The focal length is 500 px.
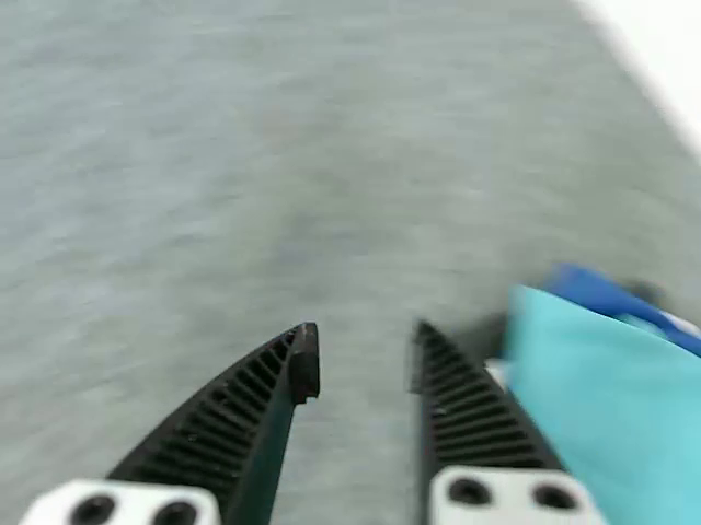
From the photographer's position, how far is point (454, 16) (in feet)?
1.308

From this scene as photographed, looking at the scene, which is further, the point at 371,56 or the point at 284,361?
the point at 371,56

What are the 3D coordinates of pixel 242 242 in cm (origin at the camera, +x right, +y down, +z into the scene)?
(-5.8, -0.9, 30.0)

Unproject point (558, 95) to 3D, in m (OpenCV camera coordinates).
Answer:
(0.177, -0.131, 0.403)

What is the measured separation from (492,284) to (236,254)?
17.1cm

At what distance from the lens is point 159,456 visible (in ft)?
0.277

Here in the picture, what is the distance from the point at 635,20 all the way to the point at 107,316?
1.576 feet

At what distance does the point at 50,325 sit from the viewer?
0.263 metres

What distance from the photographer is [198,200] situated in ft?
0.988

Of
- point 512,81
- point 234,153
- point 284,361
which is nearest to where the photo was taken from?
point 284,361

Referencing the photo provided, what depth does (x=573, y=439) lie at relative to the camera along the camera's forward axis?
0.910 feet

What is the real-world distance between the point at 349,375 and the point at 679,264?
0.278m

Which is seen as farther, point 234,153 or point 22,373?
point 234,153

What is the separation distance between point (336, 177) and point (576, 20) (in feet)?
0.906

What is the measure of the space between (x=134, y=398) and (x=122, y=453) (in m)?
0.027

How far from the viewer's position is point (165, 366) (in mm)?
270

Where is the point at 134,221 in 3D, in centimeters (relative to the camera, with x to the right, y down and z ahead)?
(-11.8, -2.1, 28.8)

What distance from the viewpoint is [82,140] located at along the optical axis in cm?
29.5

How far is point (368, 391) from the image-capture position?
295mm

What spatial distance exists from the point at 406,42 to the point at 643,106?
0.214 meters

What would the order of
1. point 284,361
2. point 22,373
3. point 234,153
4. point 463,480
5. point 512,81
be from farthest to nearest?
point 512,81 → point 234,153 → point 22,373 → point 284,361 → point 463,480

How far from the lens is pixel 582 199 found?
380 millimetres

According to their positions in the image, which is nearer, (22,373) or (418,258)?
(22,373)
